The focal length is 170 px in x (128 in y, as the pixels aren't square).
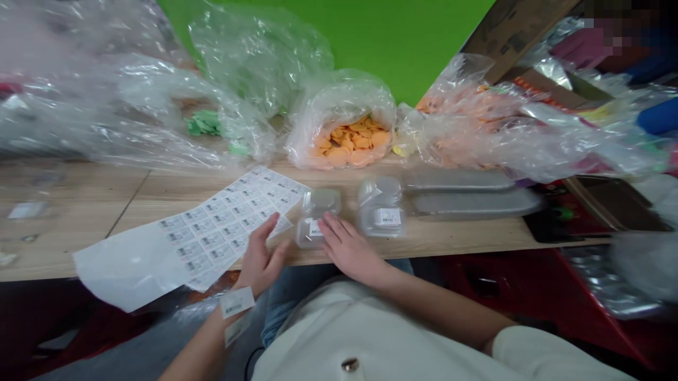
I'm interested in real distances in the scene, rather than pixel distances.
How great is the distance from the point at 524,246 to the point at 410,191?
0.390 m

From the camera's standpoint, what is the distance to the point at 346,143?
0.493 metres

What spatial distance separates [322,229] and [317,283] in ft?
0.659

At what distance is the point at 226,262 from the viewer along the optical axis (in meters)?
0.315

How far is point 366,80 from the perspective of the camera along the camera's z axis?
329 mm

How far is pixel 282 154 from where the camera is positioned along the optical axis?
456 millimetres

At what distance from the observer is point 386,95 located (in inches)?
13.97

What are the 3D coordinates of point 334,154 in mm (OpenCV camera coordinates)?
(-25, -135, 479)

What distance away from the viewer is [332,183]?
440 millimetres

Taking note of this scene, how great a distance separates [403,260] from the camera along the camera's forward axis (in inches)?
18.04

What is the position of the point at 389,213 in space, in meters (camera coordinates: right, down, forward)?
(0.087, 0.060, 0.312)

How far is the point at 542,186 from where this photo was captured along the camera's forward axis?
51.0 cm

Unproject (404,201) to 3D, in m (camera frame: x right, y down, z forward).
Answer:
(0.147, 0.038, 0.398)

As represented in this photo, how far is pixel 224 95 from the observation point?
14.47 inches

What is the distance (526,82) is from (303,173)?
95.2 cm

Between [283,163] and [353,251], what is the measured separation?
34.0cm

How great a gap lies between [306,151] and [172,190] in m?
0.319

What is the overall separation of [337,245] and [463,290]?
1.080 meters
